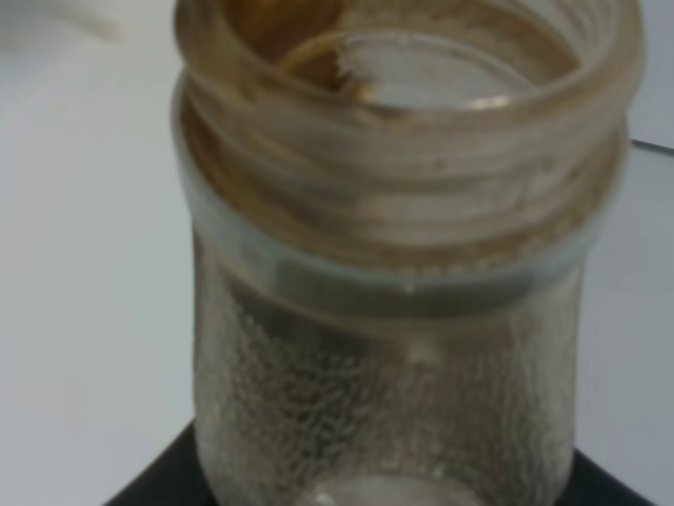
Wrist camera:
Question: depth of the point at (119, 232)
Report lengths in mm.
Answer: 253 mm.

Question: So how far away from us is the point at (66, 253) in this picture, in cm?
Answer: About 23.1 cm from the camera.

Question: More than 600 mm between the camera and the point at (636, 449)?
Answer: no

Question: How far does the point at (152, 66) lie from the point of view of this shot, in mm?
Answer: Close to 239 mm.

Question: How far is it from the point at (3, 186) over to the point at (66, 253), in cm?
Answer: roughly 3.9 cm

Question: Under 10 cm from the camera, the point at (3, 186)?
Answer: no

